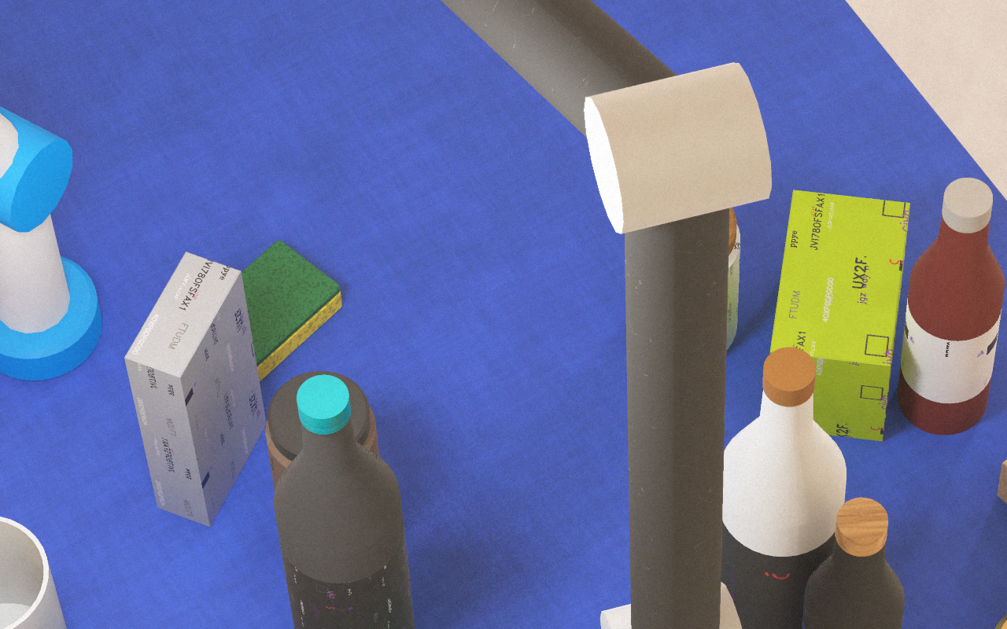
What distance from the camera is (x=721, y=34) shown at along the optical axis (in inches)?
101.97

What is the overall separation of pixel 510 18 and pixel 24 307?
64.8cm

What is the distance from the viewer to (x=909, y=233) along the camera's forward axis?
2.49 metres

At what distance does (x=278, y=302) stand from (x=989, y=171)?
108.2 cm

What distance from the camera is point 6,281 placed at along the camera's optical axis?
2.38m

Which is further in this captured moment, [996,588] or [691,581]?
[996,588]

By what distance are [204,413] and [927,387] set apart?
46.9 centimetres

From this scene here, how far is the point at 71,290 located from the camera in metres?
2.44

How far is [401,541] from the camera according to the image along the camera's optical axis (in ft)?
7.21

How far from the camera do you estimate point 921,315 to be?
7.547 ft

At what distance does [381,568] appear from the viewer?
218.6 centimetres

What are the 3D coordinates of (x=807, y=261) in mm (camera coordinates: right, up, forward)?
(198, 35, 2367)

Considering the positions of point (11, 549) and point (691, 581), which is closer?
point (691, 581)

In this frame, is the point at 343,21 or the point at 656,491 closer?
the point at 656,491

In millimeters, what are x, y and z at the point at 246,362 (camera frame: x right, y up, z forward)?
(-166, -31, 2338)

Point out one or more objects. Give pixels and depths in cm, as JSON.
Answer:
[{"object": "bottle", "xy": [780, 498], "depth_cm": 214.1}]

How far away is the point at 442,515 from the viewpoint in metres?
2.38

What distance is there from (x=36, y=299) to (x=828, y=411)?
52.7cm
